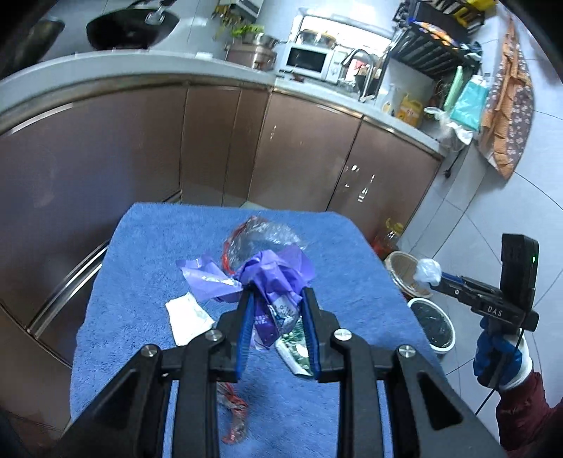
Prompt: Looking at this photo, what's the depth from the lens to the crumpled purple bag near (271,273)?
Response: It's about 107 millimeters away.

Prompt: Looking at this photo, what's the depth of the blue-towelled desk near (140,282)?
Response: It's about 293 millimeters away.

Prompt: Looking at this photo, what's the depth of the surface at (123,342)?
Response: It's about 212 millimeters away.

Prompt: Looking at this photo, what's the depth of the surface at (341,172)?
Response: It's about 1010 millimeters away.

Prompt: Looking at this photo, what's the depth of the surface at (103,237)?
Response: It's about 354 millimeters away.

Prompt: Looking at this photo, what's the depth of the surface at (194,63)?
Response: It's about 356 millimeters away.

